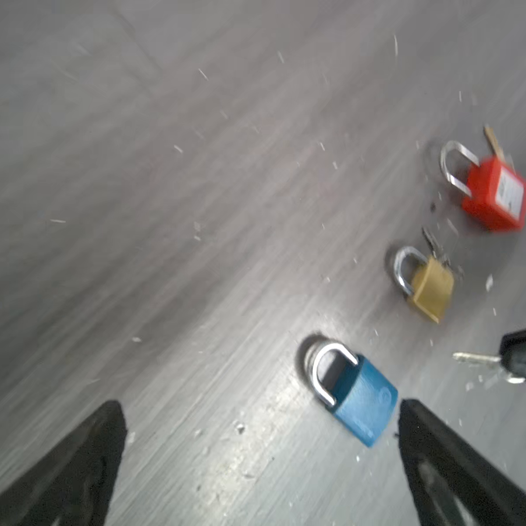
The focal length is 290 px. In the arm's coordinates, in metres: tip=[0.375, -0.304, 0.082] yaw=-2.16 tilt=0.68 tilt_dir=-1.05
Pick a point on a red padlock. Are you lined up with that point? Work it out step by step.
Red padlock: at (496, 193)
Going straight down, the gripper lands at: (212, 371)
Error right in the picture ≈ 0.210 m
Error up in the picture ≈ 0.107 m
Picture right, in the arm's axes = (cos(yaw), sin(yaw)) = (cos(-2.16), sin(-2.16)) = (-0.556, -0.831)
Picture up, in the arm's axes = (-sin(yaw), cos(yaw)) = (0.831, -0.556)
Move = error right × picture right + error up × picture up = 0.210 × (-0.556, -0.831) + 0.107 × (0.831, -0.556) = (-0.028, -0.234) m
Goal = tip + move = (0.375, -0.304) + (-0.028, -0.234) = (0.347, -0.538) m
Distance to move = √((-0.028)² + (-0.234)²) = 0.236 m
Lined up (within 0.02 m)? 0.236 ≥ 0.02, so no
